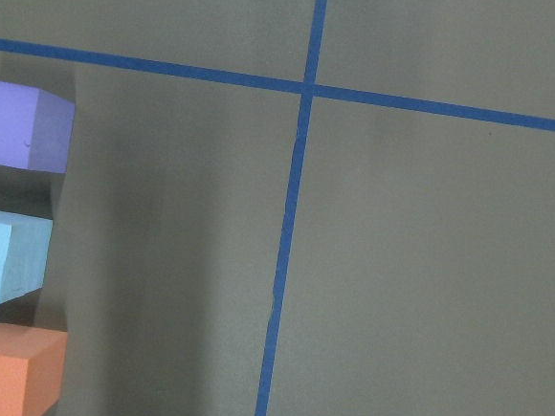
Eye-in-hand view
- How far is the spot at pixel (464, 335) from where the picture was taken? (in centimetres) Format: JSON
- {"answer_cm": 39.2}
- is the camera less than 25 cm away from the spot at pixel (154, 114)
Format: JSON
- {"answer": false}
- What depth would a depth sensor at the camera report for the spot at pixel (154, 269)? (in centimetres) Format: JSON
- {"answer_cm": 38.7}
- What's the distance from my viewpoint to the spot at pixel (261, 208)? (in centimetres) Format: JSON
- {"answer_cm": 38.6}
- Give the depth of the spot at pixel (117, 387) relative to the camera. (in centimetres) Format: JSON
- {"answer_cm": 38.9}
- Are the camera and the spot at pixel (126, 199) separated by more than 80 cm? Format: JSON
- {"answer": false}
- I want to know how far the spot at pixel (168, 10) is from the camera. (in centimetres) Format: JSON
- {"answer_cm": 37.9}
